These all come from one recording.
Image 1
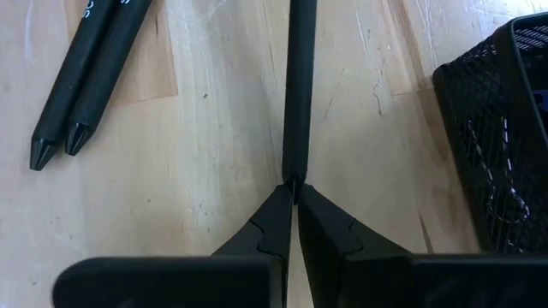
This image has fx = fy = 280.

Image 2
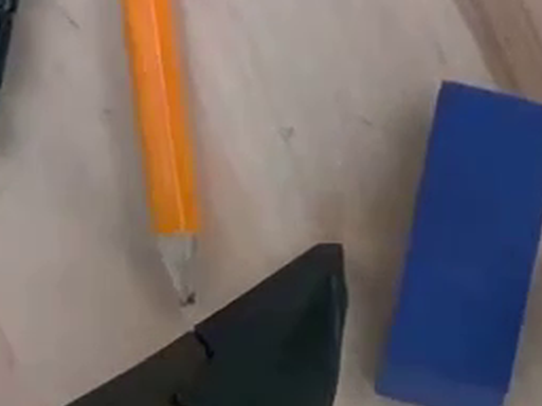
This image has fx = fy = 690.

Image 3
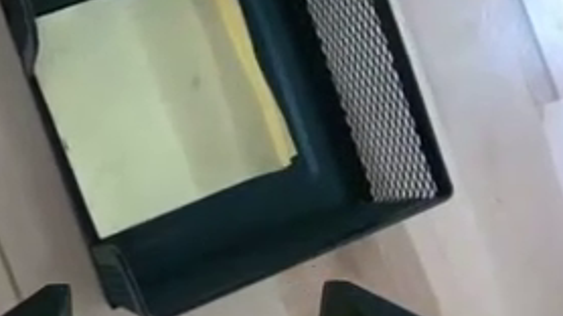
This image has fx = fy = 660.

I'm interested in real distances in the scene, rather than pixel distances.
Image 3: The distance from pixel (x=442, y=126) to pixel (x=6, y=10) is 170 millimetres.
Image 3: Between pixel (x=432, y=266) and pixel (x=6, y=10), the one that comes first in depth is pixel (x=6, y=10).
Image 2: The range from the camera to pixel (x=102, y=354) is 114 millimetres.
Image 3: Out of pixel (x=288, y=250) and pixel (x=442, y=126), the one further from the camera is pixel (x=442, y=126).
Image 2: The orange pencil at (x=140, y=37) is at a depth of 107 millimetres.
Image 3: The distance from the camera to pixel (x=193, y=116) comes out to 229 millimetres.
